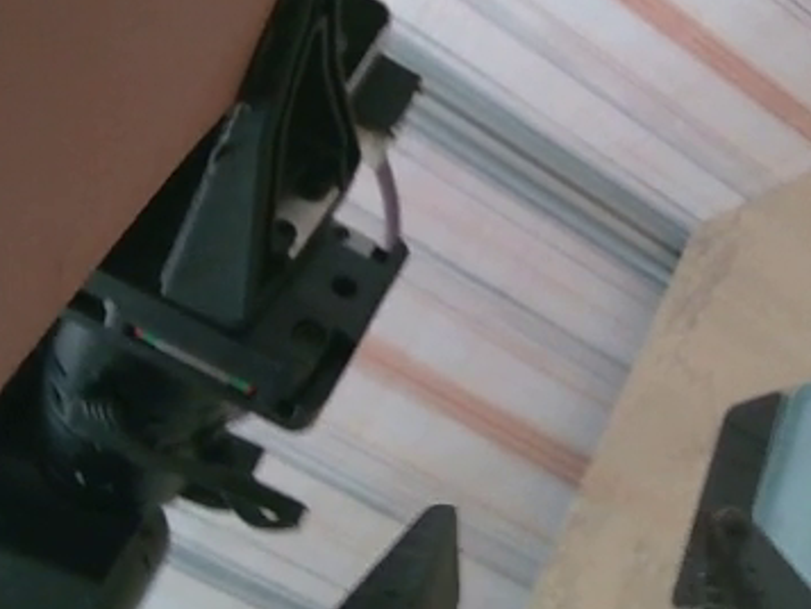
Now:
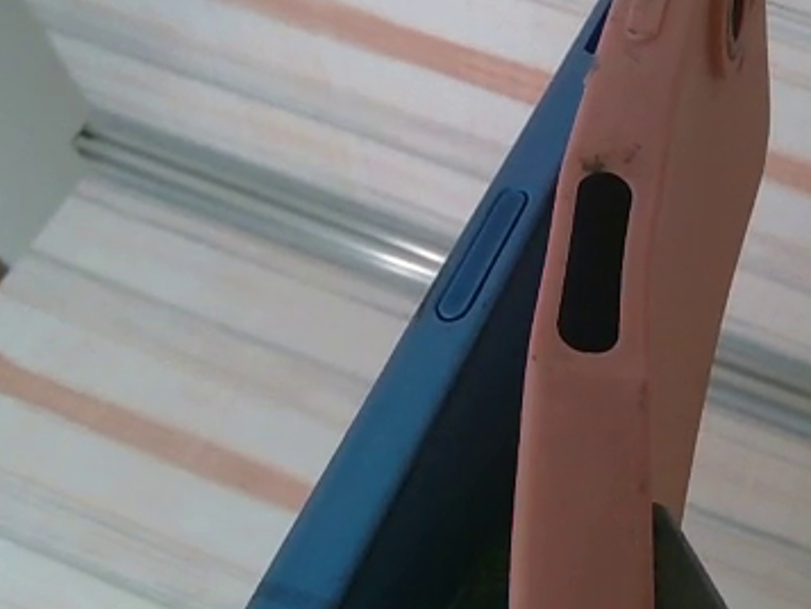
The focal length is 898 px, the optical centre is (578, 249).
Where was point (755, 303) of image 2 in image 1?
[520, 74]
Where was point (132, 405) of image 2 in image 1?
out of view
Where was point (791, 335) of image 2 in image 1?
[549, 114]
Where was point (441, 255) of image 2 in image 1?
out of view
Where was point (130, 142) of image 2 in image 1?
out of view
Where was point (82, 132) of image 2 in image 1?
out of view
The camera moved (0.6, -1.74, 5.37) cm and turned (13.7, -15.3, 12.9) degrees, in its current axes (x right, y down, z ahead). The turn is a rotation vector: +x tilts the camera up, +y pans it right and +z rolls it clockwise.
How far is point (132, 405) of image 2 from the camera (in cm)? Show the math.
Same point in image 1: out of view, so can't triangulate
Estimated depth ≈ 82.6 cm
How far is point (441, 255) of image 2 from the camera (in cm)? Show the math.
Same point in image 1: out of view, so can't triangulate
Estimated depth ≈ 89.1 cm
